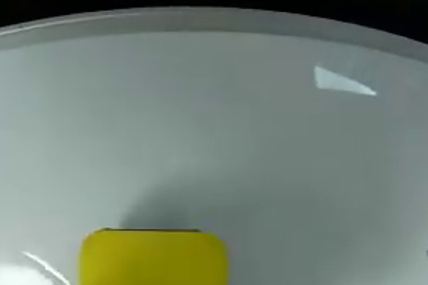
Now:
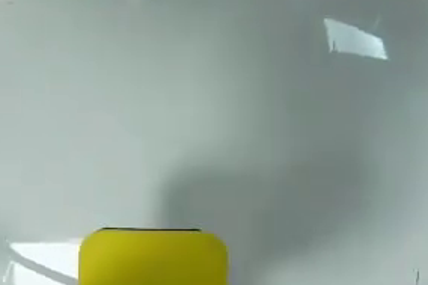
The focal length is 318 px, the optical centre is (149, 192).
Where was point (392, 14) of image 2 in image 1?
[257, 88]
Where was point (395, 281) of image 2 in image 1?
out of view
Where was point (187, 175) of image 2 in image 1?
out of view
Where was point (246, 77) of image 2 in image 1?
out of view
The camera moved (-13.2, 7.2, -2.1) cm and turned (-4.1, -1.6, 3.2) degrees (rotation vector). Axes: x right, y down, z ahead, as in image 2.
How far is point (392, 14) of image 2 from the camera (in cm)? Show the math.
Match in image 1: (257, 88)
Lens distortion: too large to triangulate
Depth by eye ≈ 16.0 cm
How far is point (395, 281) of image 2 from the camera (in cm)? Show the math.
Match in image 1: out of view, so can't triangulate
Depth by eye ≈ 16.8 cm
